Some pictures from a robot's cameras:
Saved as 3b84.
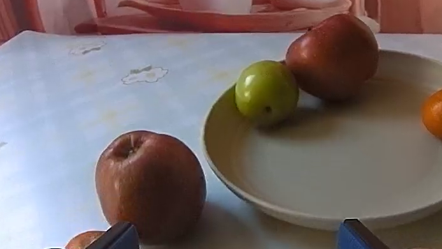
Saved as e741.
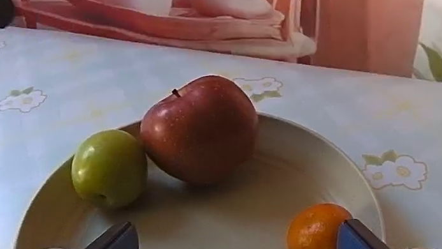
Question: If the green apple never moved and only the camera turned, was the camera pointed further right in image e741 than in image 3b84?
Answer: Yes

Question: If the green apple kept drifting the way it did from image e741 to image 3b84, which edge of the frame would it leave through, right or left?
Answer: Right

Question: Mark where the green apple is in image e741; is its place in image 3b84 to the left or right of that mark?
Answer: Right

